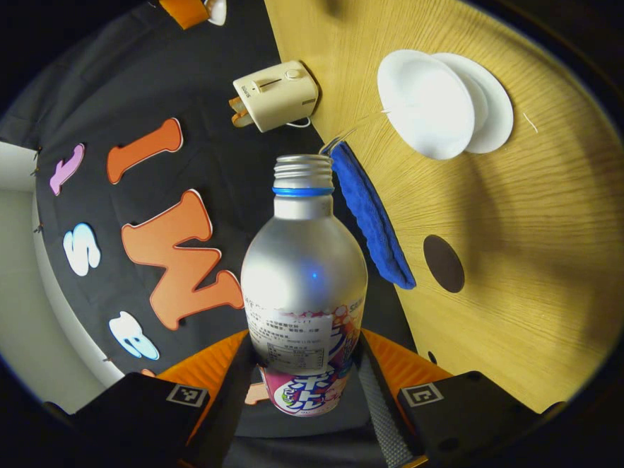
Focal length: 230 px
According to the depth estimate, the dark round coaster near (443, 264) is 11.4 inches from the camera.
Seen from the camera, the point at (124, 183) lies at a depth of 19.8 inches.
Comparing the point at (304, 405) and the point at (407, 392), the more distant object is the point at (304, 405).
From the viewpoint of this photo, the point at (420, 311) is 17.6 inches away.
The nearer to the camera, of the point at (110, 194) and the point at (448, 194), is the point at (448, 194).
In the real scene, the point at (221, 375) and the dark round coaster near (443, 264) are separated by 12.5 inches, point to point.
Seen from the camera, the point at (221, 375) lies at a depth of 3.1 inches.
